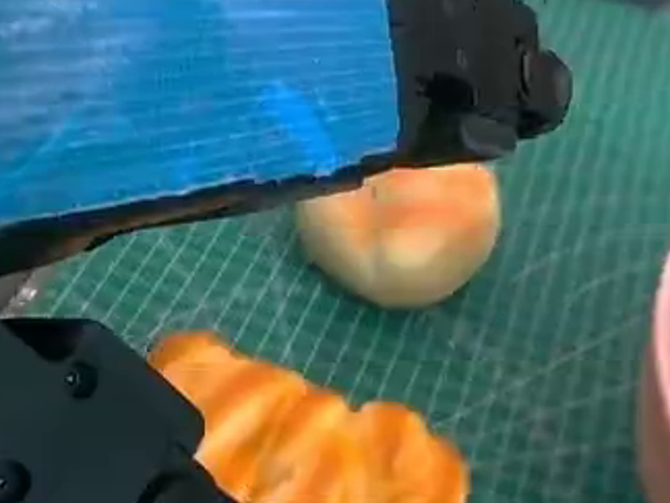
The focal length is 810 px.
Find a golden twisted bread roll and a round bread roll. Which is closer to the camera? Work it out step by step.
Golden twisted bread roll: pixel (358, 487), depth ≈ 24.0 cm
Round bread roll: pixel (404, 239), depth ≈ 31.1 cm
Comparison: 24.0 < 31.1
Answer: golden twisted bread roll
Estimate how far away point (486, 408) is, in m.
0.305
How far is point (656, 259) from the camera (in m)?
0.363
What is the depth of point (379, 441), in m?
0.252
